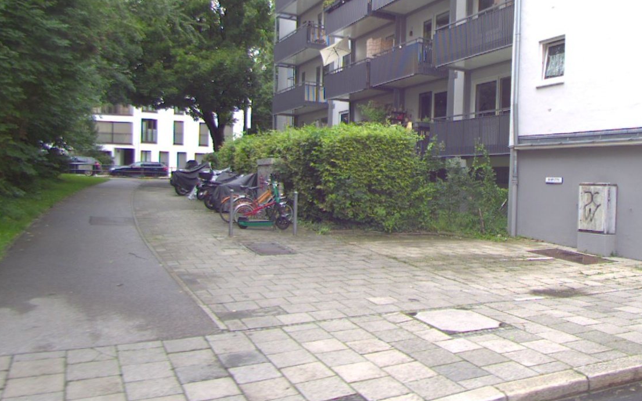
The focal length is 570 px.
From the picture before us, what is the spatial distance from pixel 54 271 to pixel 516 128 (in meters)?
10.2

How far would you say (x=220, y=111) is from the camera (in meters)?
41.3

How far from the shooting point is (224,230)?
41.5ft

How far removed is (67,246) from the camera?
9947 mm

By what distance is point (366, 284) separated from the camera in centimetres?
757

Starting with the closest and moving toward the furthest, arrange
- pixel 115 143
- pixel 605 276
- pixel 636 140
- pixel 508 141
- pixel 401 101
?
1. pixel 605 276
2. pixel 636 140
3. pixel 508 141
4. pixel 401 101
5. pixel 115 143

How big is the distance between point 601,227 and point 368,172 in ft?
16.9

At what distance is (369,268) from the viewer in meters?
8.68

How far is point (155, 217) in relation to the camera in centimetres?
1519

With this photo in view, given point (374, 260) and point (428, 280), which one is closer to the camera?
point (428, 280)

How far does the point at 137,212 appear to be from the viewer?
53.2ft

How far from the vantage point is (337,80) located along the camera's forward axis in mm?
24313

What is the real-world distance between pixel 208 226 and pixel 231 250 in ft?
10.5

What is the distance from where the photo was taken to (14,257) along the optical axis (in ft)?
28.8

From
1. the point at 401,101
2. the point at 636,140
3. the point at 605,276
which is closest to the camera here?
the point at 605,276

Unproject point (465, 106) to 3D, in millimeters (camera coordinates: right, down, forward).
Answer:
(4789, -3011, 18471)

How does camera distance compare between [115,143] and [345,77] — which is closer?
[345,77]

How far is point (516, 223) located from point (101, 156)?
5402 cm

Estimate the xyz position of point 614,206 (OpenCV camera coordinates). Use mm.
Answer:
(5913, 137, 10818)

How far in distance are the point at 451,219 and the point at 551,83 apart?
13.2ft

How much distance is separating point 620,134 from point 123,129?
59.3m

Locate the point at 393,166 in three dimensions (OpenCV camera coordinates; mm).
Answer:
(1682, -759, 13123)

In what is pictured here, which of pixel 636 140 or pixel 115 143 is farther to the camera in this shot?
pixel 115 143
